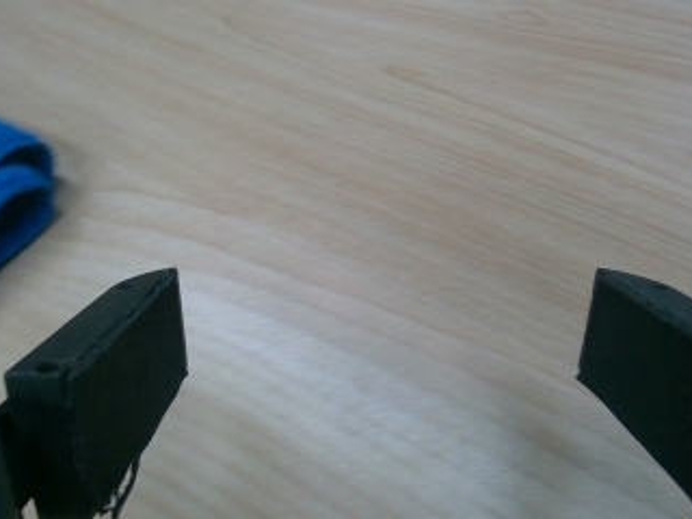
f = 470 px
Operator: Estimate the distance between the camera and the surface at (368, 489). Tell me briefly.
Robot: The surface at (368, 489) is at a depth of 11.4 cm.
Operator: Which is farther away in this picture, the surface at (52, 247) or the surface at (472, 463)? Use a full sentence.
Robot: Of the pair the surface at (52, 247) and the surface at (472, 463), the one farther out is the surface at (52, 247).
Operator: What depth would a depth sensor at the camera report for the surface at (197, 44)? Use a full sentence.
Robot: Along the camera's viewing axis, the surface at (197, 44) is 21.8 cm out.
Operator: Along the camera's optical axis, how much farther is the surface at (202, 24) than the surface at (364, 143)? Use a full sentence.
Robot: The difference in camera distance, the surface at (202, 24) minus the surface at (364, 143), is 5.2 cm.
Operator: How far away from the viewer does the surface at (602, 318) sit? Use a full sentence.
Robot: The surface at (602, 318) has a depth from the camera of 9.0 cm.
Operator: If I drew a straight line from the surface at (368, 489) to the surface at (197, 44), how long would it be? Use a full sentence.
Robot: Measured point to point, the surface at (368, 489) and the surface at (197, 44) are 20.3 cm apart.
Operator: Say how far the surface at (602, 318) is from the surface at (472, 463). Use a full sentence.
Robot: The straight-line distance between the surface at (602, 318) and the surface at (472, 463) is 4.9 cm.
